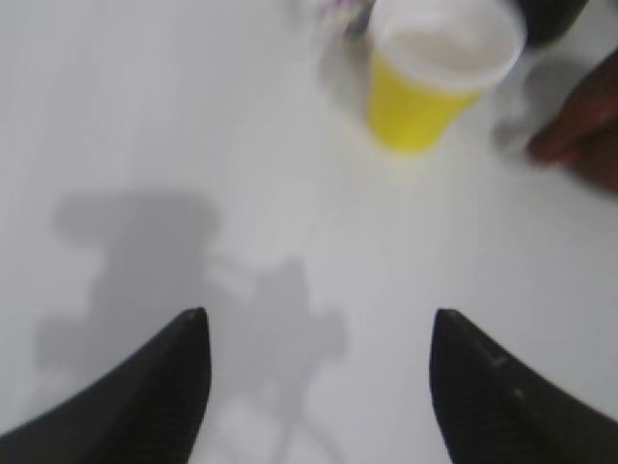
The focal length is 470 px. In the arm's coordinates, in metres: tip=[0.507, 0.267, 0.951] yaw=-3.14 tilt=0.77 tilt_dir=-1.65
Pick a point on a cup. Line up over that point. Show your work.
Cup: pixel (440, 50)
Spot straight below the gripper: (294, 386)
Error right in the picture ~ 0.069 m
Error up in the picture ~ 0.162 m
Picture right, in the arm's axes = (cos(yaw), sin(yaw)) = (cos(-3.14), sin(-3.14)) = (-1.000, -0.002)
Picture up, in the arm's axes = (-sin(yaw), cos(yaw)) = (0.002, -1.000)
Move = error right * picture right + error up * picture up = 0.069 * (-1.000, -0.002) + 0.162 * (0.002, -1.000) = (-0.069, -0.162) m
Target = tip + move = (0.507, 0.267) + (-0.069, -0.162) = (0.438, 0.105) m
Distance to move = sqrt((-0.069)**2 + (-0.162)**2) = 0.176 m
Lined up already (within 0.02 m)? 0.176 >= 0.02, so no
